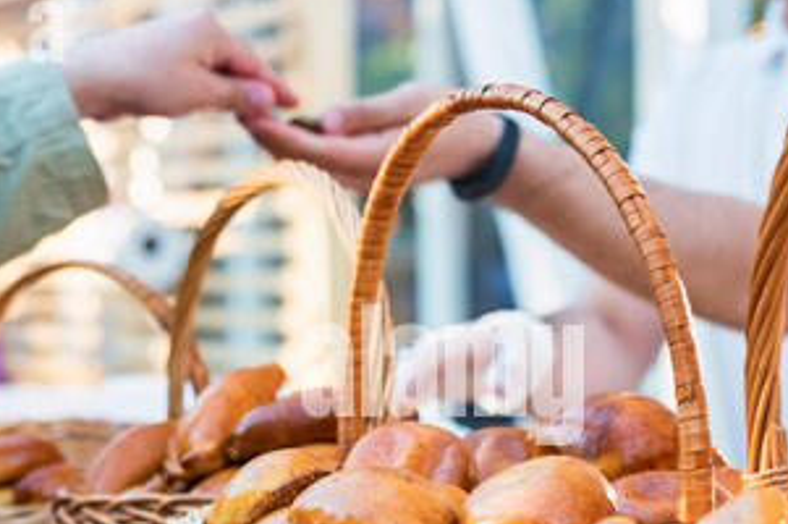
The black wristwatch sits 145 cm from the camera.
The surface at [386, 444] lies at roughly 115 cm from the camera.
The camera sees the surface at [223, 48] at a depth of 149 cm.
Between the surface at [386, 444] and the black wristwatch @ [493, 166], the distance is 37 cm.
